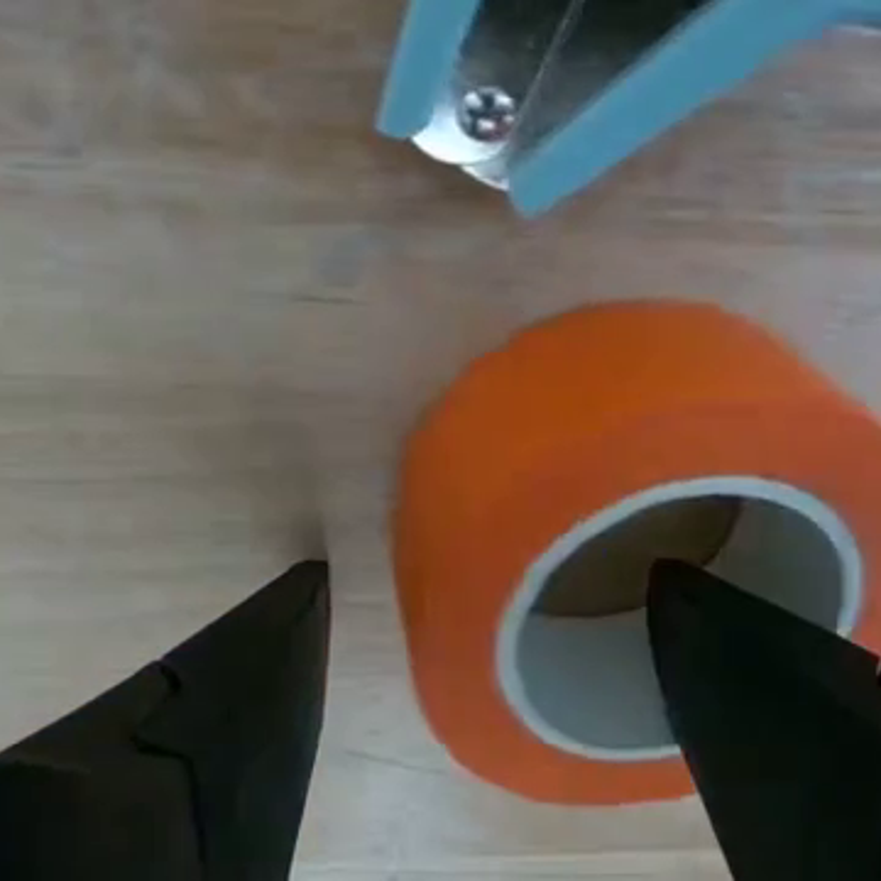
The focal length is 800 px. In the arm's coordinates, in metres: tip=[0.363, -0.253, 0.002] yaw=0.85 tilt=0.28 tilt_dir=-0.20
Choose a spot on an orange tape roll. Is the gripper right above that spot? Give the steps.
Orange tape roll: at (642, 412)
Where the gripper would land: (486, 587)
Gap right in the image ≈ 0.009 m
Gap up in the image ≈ 0.038 m
Image right, in the arm's axes = (cos(yaw), sin(yaw)) = (cos(0.85), sin(0.85)) = (0.660, 0.751)
Image up, in the arm's axes = (-sin(yaw), cos(yaw)) = (-0.751, 0.660)
Move = gap right × image right + gap up × image up = 0.009 × (0.660, 0.751) + 0.038 × (-0.751, 0.660) = (-0.023, 0.032) m
New position = tip + move = (0.363, -0.253) + (-0.023, 0.032) = (0.340, -0.221) m
Length of the move = √((-0.023)² + 0.032²) = 0.039 m
Lined up (within 0.02 m)? 0.039 ≥ 0.02, so no
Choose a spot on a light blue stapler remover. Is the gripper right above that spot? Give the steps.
Light blue stapler remover: at (539, 84)
Where the gripper would land: (486, 587)
Gap right in the image ≈ 0.000 m
Gap up in the image ≈ 0.065 m
Image right, in the arm's axes = (cos(yaw), sin(yaw)) = (cos(0.85), sin(0.85)) = (0.660, 0.751)
Image up, in the arm's axes = (-sin(yaw), cos(yaw)) = (-0.751, 0.660)
Move = gap right × image right + gap up × image up = 0.000 × (0.660, 0.751) + 0.065 × (-0.751, 0.660) = (-0.049, 0.043) m
New position = tip + move = (0.363, -0.253) + (-0.049, 0.043) = (0.314, -0.210) m
Length of the move = √((-0.049)² + 0.043²) = 0.065 m
Lined up (within 0.02 m)? 0.065 ≥ 0.02, so no
